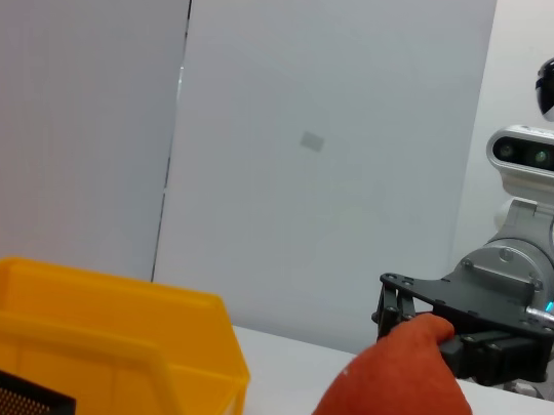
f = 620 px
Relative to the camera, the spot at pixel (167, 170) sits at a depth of 90.0cm.
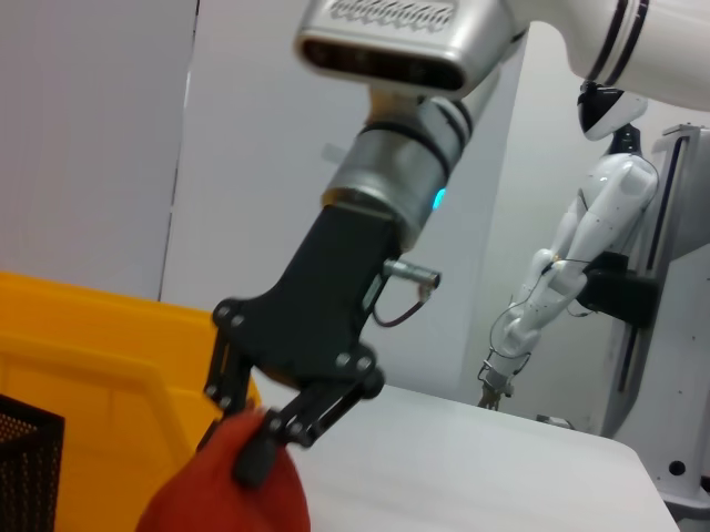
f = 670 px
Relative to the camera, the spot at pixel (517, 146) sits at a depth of 248.8cm.
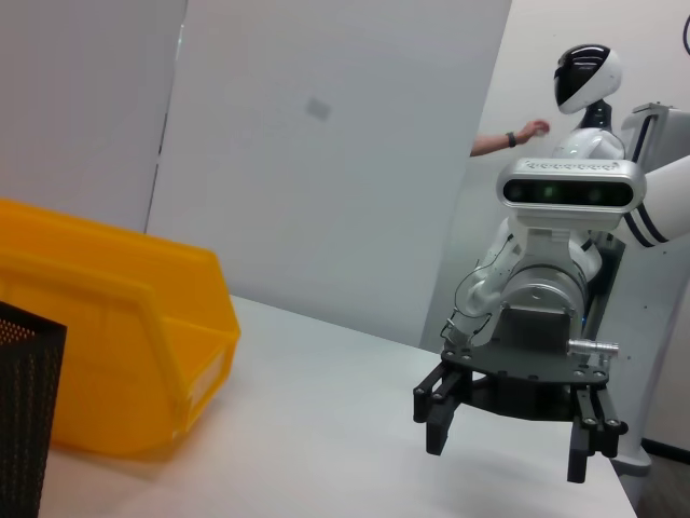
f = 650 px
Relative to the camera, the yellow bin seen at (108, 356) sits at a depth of 40.1cm.
